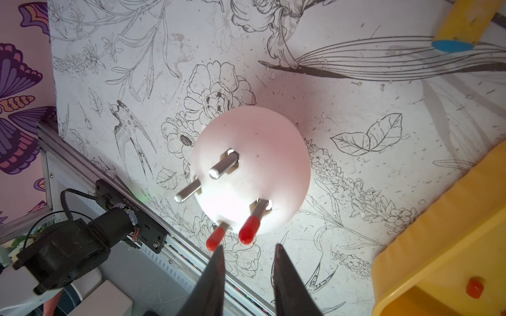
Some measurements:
Euclidean distance, fingertips → the white dome at x=254, y=153? I need it in centimeters.
Answer: 6.1
